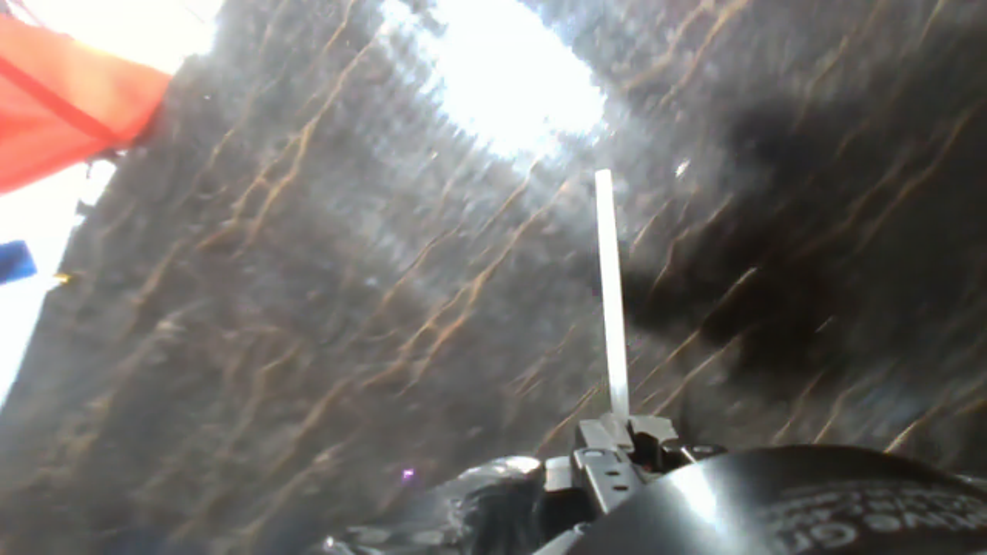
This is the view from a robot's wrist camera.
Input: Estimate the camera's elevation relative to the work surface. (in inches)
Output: 17.4
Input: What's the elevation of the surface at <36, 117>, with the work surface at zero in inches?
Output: 0.8
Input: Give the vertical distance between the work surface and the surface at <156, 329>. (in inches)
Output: 0.0
